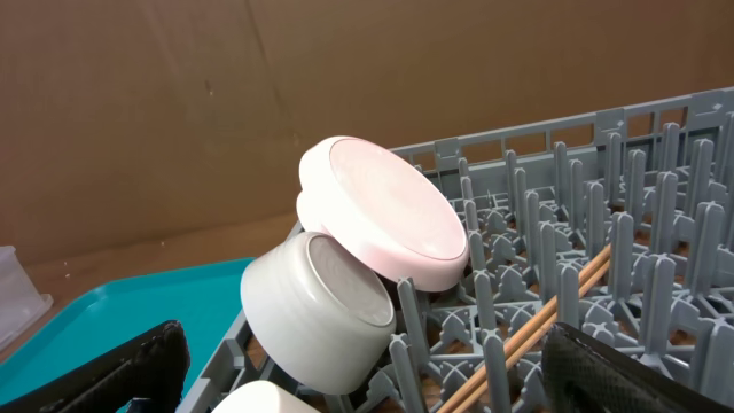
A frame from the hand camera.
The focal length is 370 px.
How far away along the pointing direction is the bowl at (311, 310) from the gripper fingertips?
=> Moving straight along its axis, the tool tip reaches the level of the bowl at (311, 310) after 11.1 centimetres.
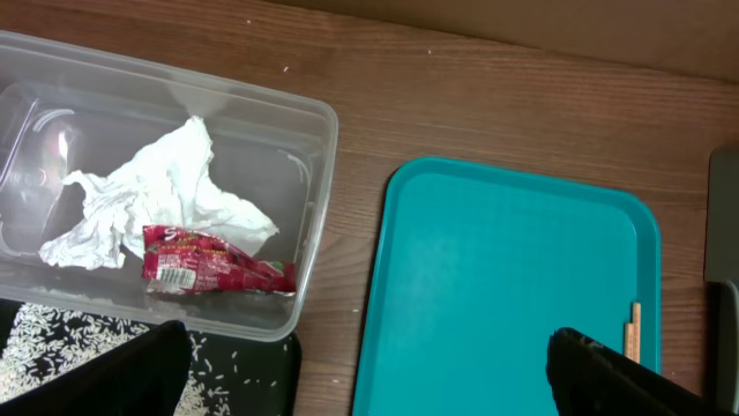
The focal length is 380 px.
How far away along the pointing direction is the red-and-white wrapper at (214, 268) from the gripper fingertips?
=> Moving straight along its axis, the tool tip reaches the level of the red-and-white wrapper at (214, 268) after 20.3 centimetres.
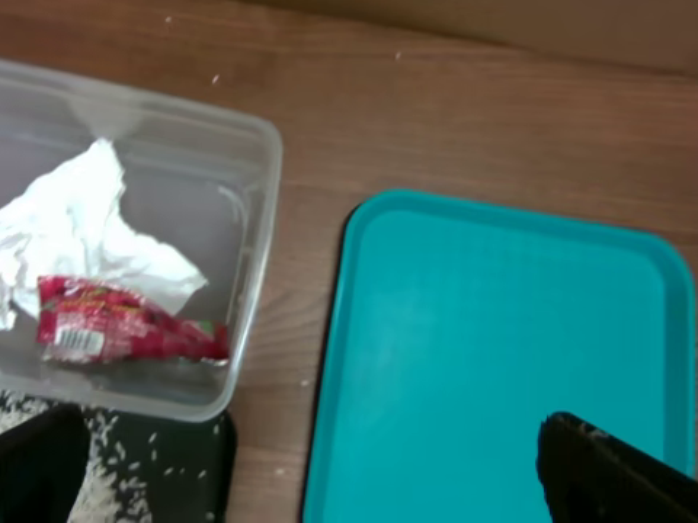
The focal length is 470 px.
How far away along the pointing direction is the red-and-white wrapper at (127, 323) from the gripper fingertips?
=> Moving straight along its axis, the tool tip reaches the level of the red-and-white wrapper at (127, 323) after 20.8 centimetres.
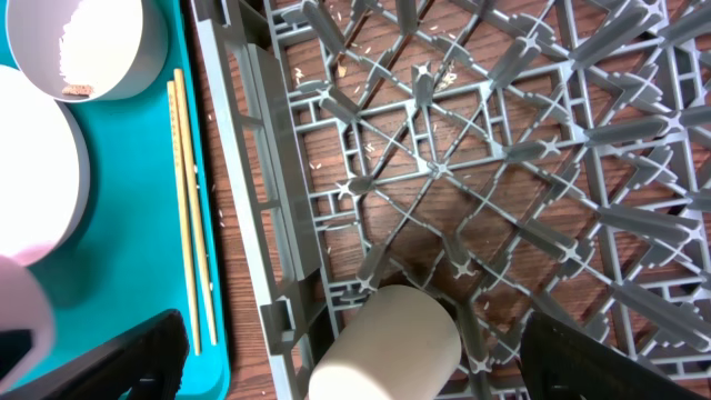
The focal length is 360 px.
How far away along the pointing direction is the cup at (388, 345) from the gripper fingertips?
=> Moving straight along its axis, the tool tip reaches the level of the cup at (388, 345) after 7.4 centimetres.
